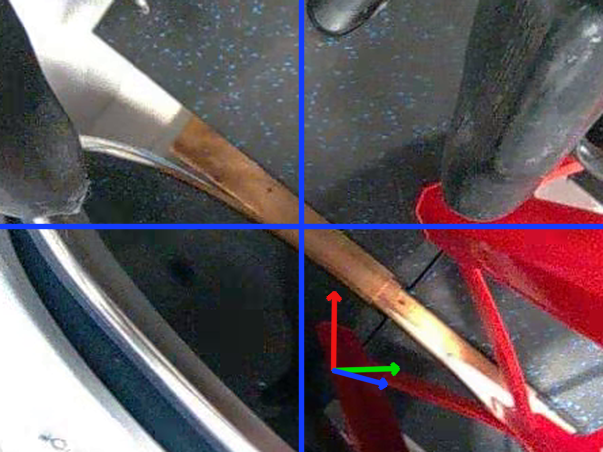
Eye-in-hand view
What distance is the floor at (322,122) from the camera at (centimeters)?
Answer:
Estimated at 65.7 cm.
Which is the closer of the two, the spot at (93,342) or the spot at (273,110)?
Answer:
The spot at (93,342), it seems.
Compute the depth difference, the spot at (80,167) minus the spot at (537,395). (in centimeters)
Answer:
Estimated -60.5 cm.
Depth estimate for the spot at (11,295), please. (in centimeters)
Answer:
Around 20.7 cm.
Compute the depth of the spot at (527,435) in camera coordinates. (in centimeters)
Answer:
Approximately 59.3 cm.
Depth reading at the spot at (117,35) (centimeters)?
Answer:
Around 65.2 cm.
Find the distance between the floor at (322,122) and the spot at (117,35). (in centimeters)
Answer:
About 25.0 cm, straight-line.
